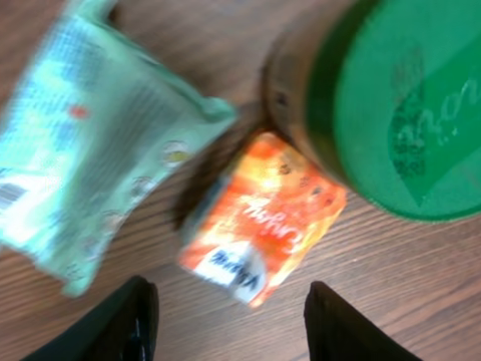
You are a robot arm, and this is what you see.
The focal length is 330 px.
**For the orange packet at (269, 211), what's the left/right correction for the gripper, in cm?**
right by 1.9 cm

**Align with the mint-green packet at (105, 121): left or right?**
left

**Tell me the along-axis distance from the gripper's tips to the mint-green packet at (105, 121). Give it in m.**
0.054 m

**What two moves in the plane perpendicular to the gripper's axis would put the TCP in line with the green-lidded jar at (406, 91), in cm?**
right by 4.4 cm / up by 5.7 cm

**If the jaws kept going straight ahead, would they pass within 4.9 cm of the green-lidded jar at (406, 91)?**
no

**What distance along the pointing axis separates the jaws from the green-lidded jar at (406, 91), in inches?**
0.3 in

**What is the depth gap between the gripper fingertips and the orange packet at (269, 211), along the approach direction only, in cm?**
5.7 cm

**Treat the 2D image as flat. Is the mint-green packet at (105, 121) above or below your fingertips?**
above

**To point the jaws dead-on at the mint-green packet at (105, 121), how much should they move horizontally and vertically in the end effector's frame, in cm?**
left by 4.7 cm / up by 3.7 cm

